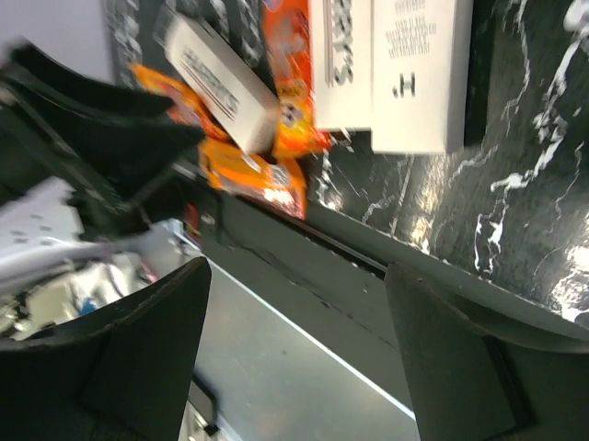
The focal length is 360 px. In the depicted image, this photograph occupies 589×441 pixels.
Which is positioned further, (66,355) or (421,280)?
(421,280)

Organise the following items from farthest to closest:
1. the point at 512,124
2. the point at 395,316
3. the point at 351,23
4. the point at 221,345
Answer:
the point at 221,345 > the point at 351,23 > the point at 512,124 > the point at 395,316

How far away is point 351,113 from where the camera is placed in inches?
10.81

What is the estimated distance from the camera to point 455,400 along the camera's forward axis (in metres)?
0.083

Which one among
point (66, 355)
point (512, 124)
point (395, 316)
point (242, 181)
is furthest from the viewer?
point (242, 181)

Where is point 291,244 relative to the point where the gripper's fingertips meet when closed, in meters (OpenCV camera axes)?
(-0.006, 0.004, 0.264)

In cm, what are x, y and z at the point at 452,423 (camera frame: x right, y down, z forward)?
(3.7, 4.7, 8.5)

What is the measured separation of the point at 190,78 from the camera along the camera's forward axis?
0.404 m

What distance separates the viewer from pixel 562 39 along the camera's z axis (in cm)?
20.5

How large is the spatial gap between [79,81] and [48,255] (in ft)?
1.910

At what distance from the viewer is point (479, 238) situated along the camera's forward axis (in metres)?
0.267

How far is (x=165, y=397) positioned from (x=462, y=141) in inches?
9.42

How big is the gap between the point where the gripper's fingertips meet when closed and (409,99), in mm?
157

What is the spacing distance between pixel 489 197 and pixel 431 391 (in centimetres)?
19.6

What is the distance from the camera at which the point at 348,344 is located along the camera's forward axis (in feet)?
1.266

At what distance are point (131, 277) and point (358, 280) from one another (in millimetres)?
531

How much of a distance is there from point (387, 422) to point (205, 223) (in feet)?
1.136

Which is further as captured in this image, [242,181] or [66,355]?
[242,181]

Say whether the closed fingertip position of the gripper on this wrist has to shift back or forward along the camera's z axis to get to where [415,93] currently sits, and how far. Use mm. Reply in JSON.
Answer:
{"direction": "forward", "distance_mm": 87}

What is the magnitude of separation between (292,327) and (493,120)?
12.56 inches

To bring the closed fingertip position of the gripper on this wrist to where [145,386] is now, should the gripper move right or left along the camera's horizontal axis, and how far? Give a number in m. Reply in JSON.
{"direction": "left", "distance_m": 0.037}

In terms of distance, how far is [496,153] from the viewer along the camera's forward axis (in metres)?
0.244

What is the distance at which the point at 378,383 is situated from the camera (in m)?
0.368

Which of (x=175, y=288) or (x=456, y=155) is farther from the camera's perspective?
(x=456, y=155)

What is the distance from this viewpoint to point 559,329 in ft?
0.809

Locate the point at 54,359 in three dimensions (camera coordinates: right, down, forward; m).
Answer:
(-0.039, 0.022, 0.057)

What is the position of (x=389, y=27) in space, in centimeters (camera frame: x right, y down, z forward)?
(6.1, -13.1, 23.6)
